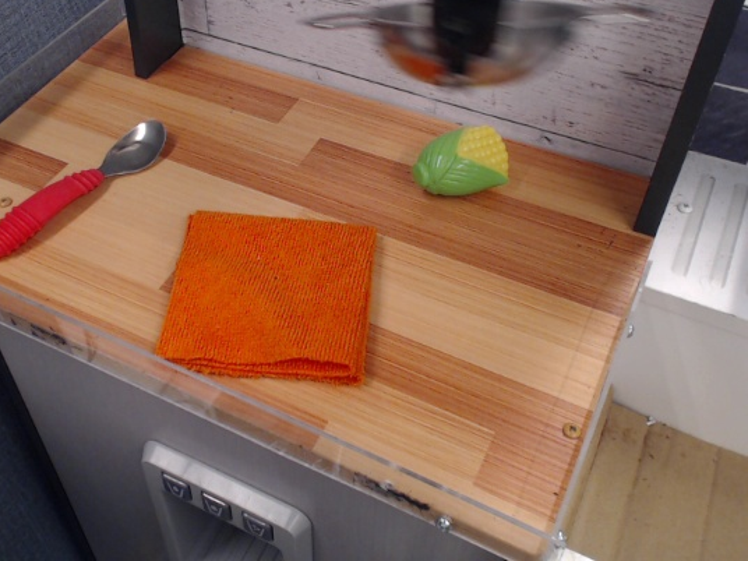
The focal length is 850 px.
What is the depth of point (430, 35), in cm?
31.5
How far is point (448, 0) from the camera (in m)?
0.27
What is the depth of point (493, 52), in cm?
32.7
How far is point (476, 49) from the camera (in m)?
0.33
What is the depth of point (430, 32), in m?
0.31
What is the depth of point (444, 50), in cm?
28.5
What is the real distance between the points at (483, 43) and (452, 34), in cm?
6.7
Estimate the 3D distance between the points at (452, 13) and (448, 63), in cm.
1.9
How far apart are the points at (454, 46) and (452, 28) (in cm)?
0.6
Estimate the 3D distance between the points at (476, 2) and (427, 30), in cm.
4.3
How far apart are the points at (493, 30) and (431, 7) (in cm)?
2.5
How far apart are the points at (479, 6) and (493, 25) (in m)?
0.04
